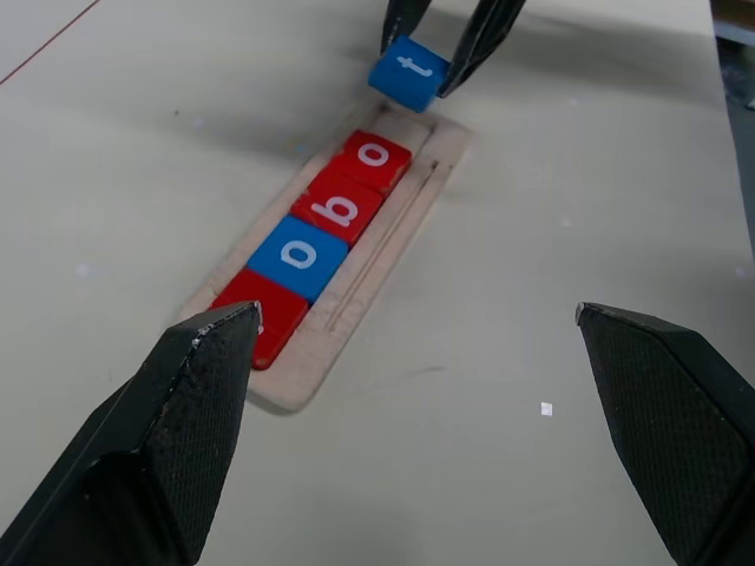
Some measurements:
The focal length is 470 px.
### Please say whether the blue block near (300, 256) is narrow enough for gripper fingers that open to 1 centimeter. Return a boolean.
False

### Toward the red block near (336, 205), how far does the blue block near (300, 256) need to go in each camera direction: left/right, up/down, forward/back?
Right 1.3 centimeters, up 2.3 centimeters, forward 1.5 centimeters.

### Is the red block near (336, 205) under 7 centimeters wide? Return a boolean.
True

